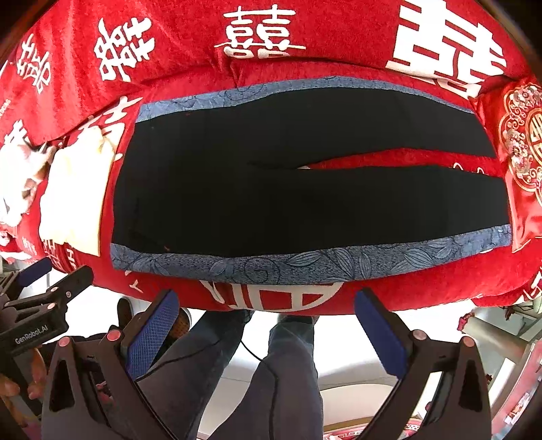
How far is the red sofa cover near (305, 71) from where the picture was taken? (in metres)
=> 0.330
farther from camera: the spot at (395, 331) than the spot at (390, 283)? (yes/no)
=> No.
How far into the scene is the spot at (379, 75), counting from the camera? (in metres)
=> 0.296
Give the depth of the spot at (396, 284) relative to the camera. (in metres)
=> 0.267
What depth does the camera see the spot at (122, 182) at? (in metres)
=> 0.320
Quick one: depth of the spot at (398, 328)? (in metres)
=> 0.068
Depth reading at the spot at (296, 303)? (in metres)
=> 0.312
